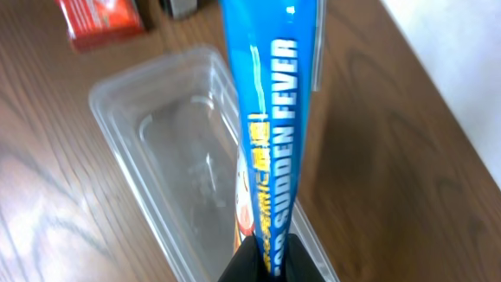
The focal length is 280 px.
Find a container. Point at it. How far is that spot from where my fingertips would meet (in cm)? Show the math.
Where the fingertips would meet: at (270, 256), depth ≈ 9.5 cm
Container: at (164, 105), depth ≈ 36.4 cm
Forward = object depth - fingertip depth = 36.4 - 9.5 = 26.9 cm
Right of the fingertips ≈ -13.8 cm
Down from the fingertips ≈ -9.7 cm
Straight-line distance = sqrt(forward^2 + right^2 + down^2) = sqrt(26.9^2 + (-13.8)^2 + (-9.7)^2) = 31.8 cm
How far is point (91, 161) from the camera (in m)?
0.338
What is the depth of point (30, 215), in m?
0.318
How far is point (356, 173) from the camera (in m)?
0.410
